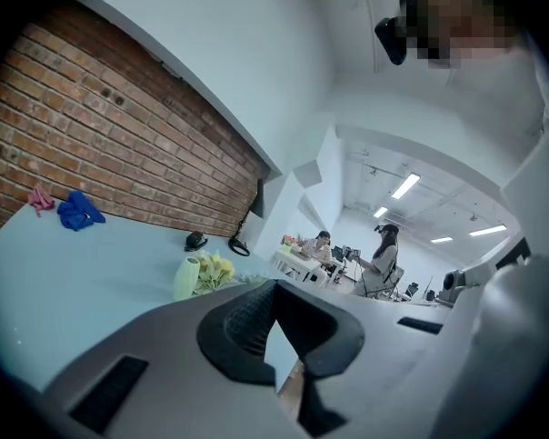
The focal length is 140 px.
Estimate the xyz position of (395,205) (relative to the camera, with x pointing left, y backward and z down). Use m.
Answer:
(-4.100, -3.737, -0.430)

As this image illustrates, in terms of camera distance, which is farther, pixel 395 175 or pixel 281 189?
pixel 395 175

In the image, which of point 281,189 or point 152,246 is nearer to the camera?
point 152,246

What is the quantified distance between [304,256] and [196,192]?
54.68 inches

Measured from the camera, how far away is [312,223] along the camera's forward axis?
10.308ft

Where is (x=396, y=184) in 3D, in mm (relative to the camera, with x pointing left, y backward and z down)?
(-3189, -2816, -877)

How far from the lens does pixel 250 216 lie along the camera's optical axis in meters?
1.162

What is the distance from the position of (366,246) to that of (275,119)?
551.0cm

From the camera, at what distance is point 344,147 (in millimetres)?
2501

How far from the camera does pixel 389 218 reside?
4.370 meters

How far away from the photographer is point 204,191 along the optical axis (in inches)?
29.60

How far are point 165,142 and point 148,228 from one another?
404 mm

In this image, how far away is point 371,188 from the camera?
11.920 ft

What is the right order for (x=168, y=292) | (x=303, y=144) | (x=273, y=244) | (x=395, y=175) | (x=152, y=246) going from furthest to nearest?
(x=395, y=175) > (x=273, y=244) > (x=303, y=144) > (x=152, y=246) > (x=168, y=292)

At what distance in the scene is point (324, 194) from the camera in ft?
7.635

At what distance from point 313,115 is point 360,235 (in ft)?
16.501

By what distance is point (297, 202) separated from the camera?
141.1 centimetres

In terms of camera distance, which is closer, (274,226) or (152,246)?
(152,246)

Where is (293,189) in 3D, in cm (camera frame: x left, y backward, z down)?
(-17.1, -123.0, -27.5)

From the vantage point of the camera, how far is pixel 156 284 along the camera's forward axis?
11.29 inches

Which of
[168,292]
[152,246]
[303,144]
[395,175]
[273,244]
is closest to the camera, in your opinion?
[168,292]

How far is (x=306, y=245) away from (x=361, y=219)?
13.575 ft

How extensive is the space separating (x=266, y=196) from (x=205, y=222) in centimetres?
52.3
